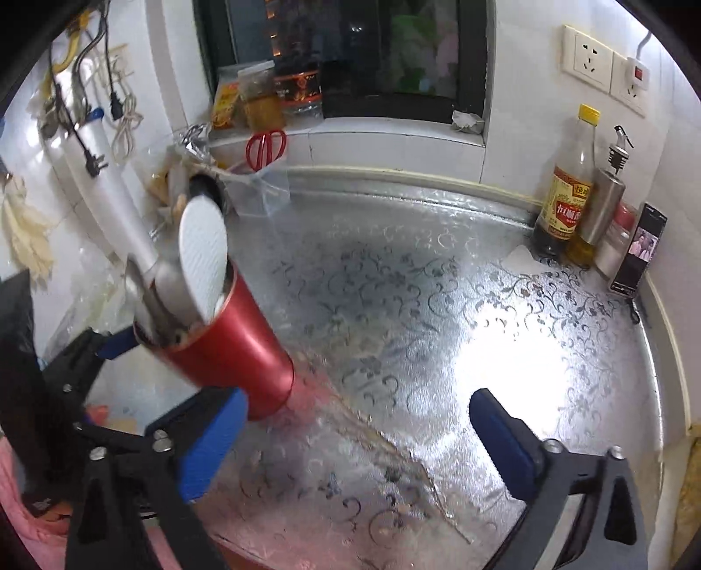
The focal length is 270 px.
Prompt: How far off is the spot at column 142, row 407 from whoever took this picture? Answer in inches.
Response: approx. 9.1 inches

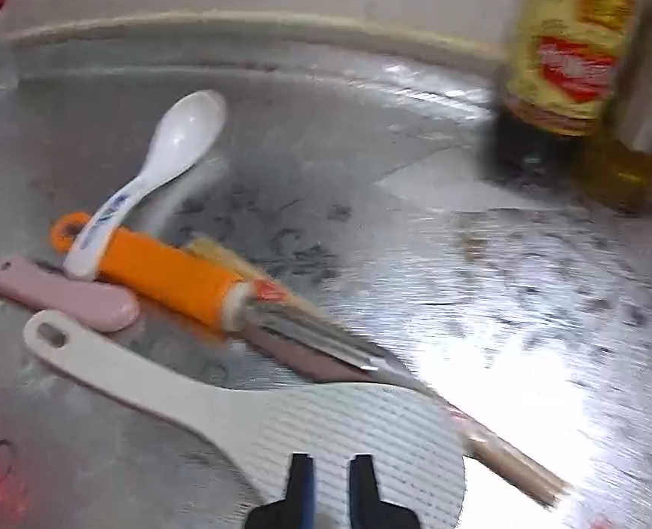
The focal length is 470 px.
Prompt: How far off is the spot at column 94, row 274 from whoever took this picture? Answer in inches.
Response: approx. 7.9 inches

